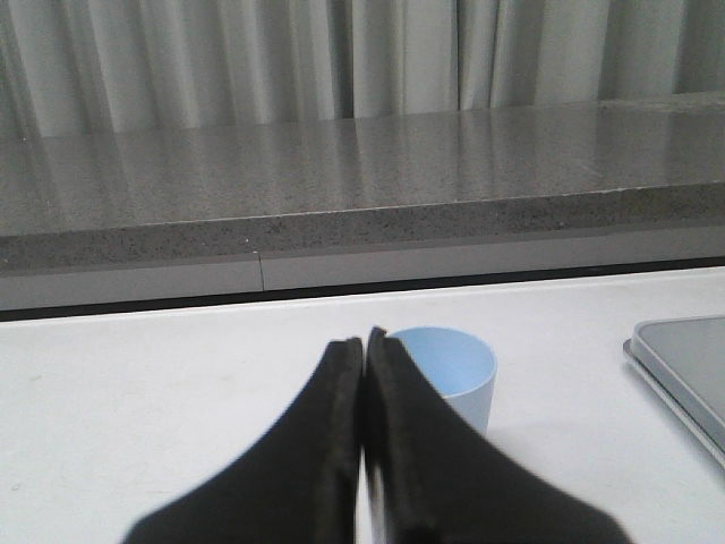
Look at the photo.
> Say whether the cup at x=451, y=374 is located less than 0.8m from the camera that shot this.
Yes
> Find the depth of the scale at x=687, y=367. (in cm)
38.1cm
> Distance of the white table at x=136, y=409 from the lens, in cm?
43.5cm
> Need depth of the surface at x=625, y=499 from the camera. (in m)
0.328m
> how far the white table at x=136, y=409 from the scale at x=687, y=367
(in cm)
40.2cm
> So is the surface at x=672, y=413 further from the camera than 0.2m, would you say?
Yes
